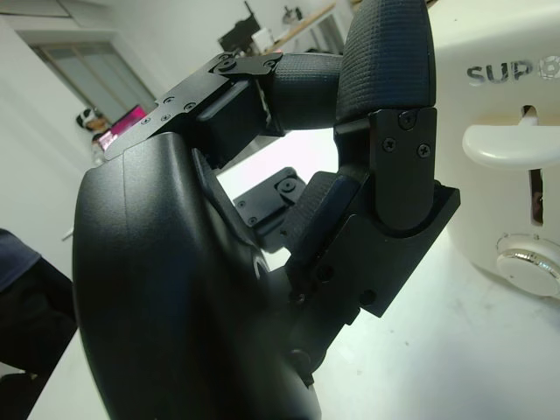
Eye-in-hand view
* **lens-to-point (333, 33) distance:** 276.0 cm
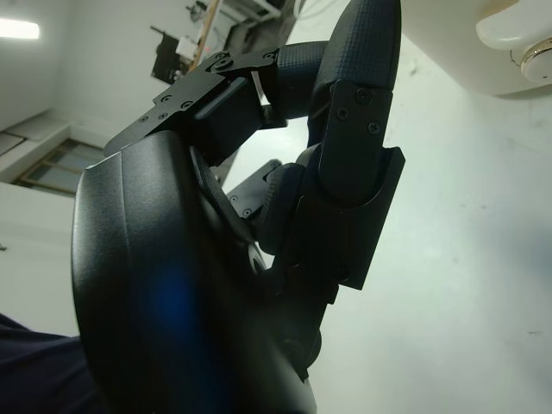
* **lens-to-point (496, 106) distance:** 15.0 cm
